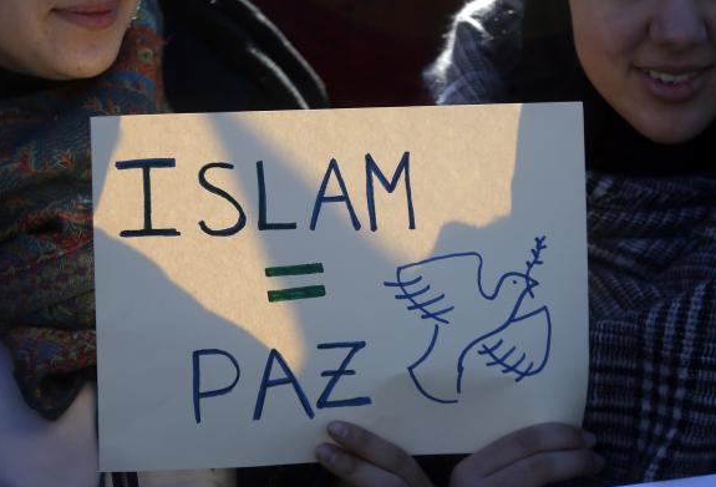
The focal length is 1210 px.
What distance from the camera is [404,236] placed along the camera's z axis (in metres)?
1.34

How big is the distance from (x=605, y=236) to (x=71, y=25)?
76 cm

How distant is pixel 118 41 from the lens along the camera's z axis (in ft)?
5.27

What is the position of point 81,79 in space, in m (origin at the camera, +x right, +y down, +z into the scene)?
(-0.37, -0.22, 1.65)

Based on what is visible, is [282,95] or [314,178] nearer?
[314,178]

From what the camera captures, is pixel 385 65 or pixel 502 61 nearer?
pixel 502 61

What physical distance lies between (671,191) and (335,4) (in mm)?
1190

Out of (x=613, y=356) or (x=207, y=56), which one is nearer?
(x=613, y=356)

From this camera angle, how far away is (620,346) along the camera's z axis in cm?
151

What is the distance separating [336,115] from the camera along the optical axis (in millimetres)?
1328

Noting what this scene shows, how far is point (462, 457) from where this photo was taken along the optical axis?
163 cm

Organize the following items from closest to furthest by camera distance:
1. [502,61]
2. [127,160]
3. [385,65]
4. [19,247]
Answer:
[127,160] < [19,247] < [502,61] < [385,65]

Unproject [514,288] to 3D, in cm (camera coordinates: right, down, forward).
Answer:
(17, 5, 135)

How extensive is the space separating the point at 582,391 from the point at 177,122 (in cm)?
54

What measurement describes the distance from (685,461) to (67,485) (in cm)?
76

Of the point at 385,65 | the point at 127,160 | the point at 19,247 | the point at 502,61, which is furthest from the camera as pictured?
the point at 385,65

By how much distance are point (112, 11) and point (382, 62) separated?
108 centimetres

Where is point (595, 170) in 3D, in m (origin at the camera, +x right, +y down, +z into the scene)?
(0.34, -0.10, 1.71)

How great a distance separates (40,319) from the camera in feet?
5.05

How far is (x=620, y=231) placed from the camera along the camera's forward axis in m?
1.64

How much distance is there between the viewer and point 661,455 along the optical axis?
1454mm

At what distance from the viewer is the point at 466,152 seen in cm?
134

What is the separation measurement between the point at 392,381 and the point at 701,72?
1.98 feet
